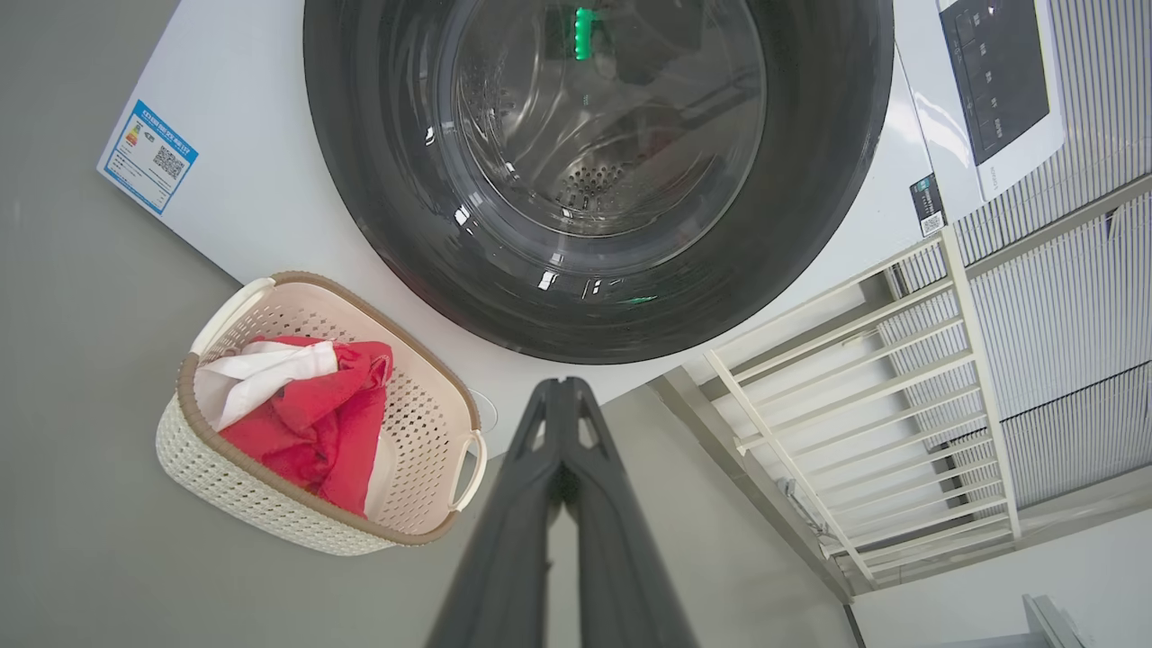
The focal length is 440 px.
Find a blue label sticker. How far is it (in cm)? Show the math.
Position in the image: (154, 156)
Edges: (118, 139), (182, 178)
Span in the image = sqrt((182 - 118)^2 + (178 - 139)^2) = 75 px
Actual span ≈ 7.4 cm
Depth = focal length * actual span / span in the image = 440 * 7.4 / 75 = 43.4 cm
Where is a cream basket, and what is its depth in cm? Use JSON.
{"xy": [290, 304], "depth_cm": 46.1}
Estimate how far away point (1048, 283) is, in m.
1.380
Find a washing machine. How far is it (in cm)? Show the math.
Position in the image: (589, 176)
Edges: (167, 225), (942, 225)
Span in the image = 942 - 167 = 775 px
Actual span ≈ 83.4 cm
Depth = focal length * actual span / span in the image = 440 * 83.4 / 775 = 47.3 cm
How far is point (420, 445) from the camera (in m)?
0.560
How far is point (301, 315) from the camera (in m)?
0.479
